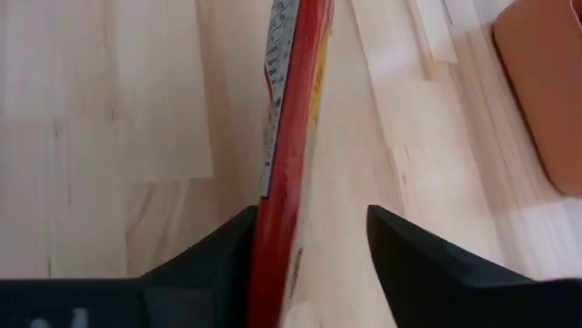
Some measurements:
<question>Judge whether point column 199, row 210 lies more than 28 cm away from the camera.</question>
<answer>nope</answer>
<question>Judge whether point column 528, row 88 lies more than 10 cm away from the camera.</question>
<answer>yep</answer>
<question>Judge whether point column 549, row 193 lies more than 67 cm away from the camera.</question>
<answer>nope</answer>
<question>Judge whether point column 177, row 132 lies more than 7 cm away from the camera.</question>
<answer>yep</answer>
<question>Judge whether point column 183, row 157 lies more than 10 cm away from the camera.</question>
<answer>yep</answer>
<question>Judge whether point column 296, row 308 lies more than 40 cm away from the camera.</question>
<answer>nope</answer>
